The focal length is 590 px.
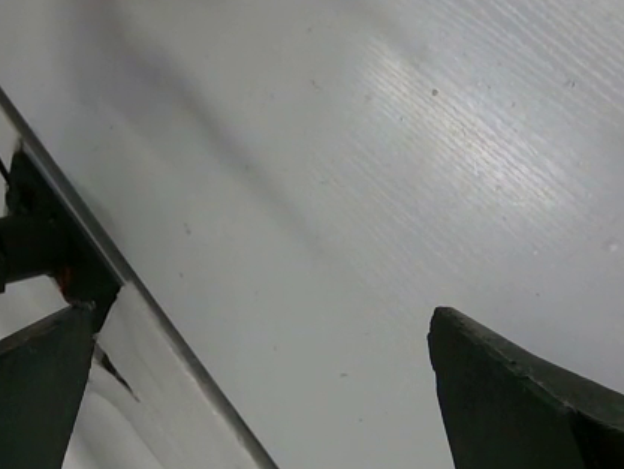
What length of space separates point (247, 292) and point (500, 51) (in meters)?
0.229

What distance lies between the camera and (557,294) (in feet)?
0.907

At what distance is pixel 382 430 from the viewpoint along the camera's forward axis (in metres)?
0.358

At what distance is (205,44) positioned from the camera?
0.394 metres

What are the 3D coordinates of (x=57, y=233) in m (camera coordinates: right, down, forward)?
(-0.238, -0.001, 0.537)

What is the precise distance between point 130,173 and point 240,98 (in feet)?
0.475

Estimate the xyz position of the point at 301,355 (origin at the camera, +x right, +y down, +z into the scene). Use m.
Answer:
(-0.007, 0.080, 0.389)

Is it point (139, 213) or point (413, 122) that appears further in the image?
point (139, 213)

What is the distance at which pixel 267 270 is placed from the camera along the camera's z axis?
396mm

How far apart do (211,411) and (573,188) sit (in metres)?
0.317

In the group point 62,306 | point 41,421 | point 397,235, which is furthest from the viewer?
point 62,306

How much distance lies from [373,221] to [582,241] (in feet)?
0.361

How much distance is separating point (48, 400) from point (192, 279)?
33.4 centimetres

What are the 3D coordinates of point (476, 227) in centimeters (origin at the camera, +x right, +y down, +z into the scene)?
(8.1, -0.4, 29.5)

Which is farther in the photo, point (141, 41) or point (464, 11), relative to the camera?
point (141, 41)

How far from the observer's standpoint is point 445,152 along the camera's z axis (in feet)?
0.980

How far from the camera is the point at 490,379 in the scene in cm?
10.7

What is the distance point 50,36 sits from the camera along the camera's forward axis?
51.8 centimetres

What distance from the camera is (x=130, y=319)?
509 mm

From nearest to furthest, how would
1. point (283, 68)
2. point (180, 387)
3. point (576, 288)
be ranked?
point (576, 288)
point (283, 68)
point (180, 387)

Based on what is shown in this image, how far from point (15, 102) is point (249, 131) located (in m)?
0.338

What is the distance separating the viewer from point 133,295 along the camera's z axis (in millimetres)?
500

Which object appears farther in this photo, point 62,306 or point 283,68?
point 62,306
